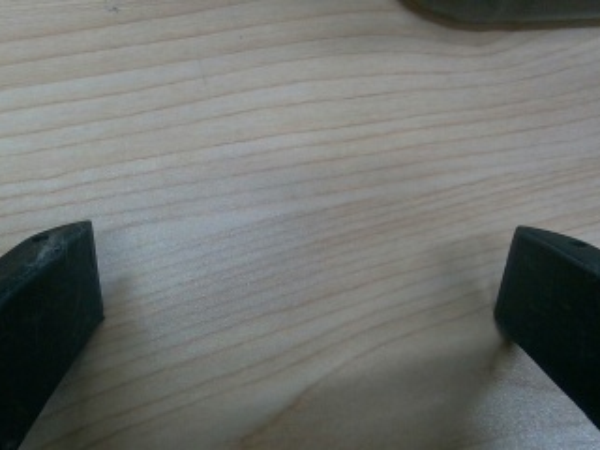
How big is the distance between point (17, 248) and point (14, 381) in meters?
0.024

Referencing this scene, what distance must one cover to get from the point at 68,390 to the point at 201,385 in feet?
0.098

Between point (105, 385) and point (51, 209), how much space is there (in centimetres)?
4.9

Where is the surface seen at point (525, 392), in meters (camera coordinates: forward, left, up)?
(0.095, -0.050, -0.037)

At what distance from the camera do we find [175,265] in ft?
0.329

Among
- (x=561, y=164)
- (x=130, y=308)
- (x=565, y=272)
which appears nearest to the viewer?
(x=565, y=272)

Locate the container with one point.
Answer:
(522,10)

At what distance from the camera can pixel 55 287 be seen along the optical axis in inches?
2.63

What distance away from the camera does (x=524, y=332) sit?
3.29 inches

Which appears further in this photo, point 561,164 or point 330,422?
point 561,164

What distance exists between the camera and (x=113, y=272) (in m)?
0.098

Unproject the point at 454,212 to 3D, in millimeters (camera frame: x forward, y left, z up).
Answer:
(113, -41, 3)

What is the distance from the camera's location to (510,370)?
0.319ft

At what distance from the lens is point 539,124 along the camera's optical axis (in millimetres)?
128

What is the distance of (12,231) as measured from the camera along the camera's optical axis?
10.0 centimetres

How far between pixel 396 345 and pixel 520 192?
0.057m

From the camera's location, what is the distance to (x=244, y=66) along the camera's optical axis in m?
0.129
